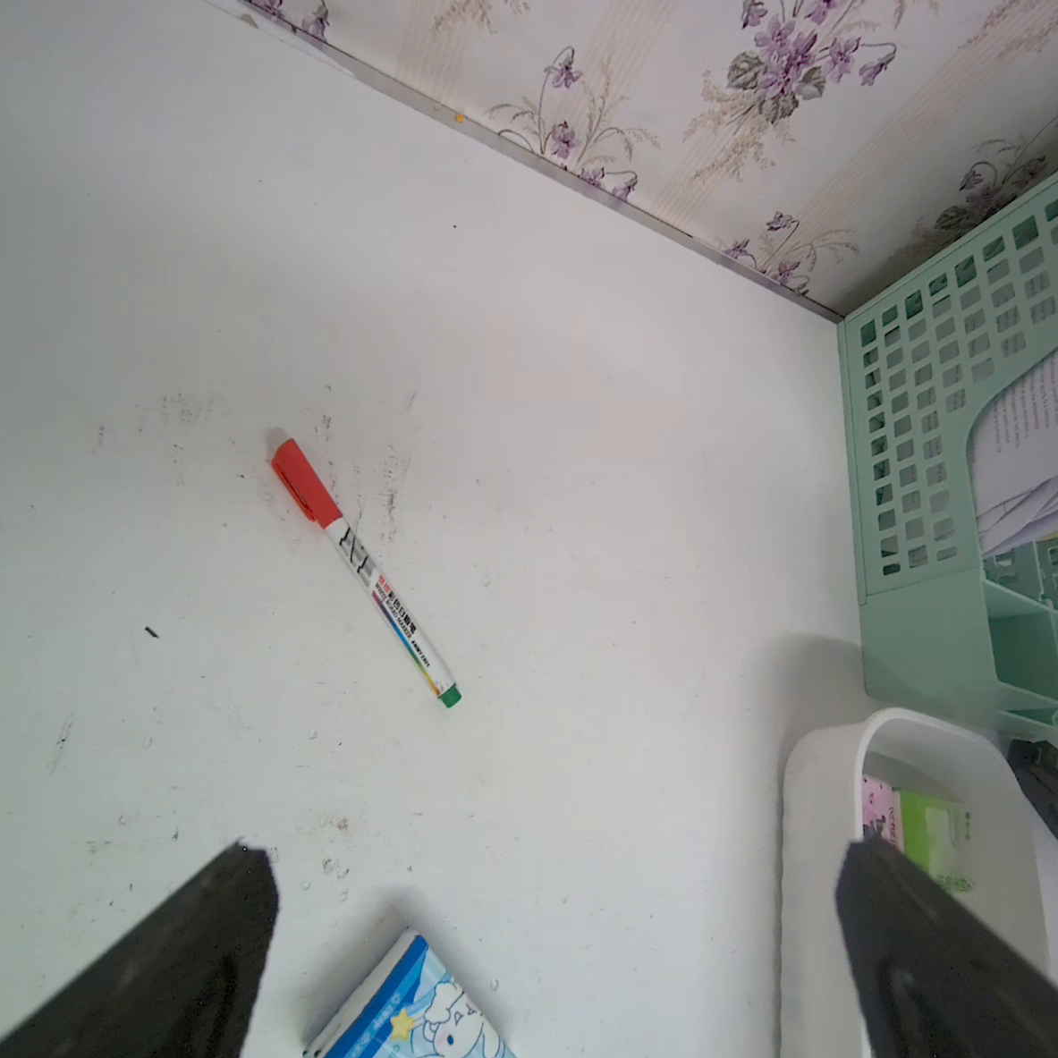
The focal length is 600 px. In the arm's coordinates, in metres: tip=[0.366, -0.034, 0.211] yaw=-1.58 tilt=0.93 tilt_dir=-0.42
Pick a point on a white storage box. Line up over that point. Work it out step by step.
White storage box: at (818, 996)
Spot straight below the gripper: (342, 806)
Gap right in the picture ≈ 0.248 m
Gap up in the picture ≈ -0.091 m
Picture right, in the arm's axes = (cos(yaw), sin(yaw)) = (cos(-1.58), sin(-1.58)) = (-0.009, -1.000)
Picture up, in the arm's axes = (-sin(yaw), cos(yaw)) = (1.000, -0.009)
Move = gap right * picture right + gap up * picture up = 0.248 * (-0.009, -1.000) + (-0.091) * (1.000, -0.009) = (-0.093, -0.247) m
Goal = tip + move = (0.366, -0.034) + (-0.093, -0.247) = (0.273, -0.281) m
Length of the move = sqrt((-0.093)^2 + (-0.247)^2) = 0.264 m
Lined up before moving (within 0.02 m)? 0.264 >= 0.02, so no
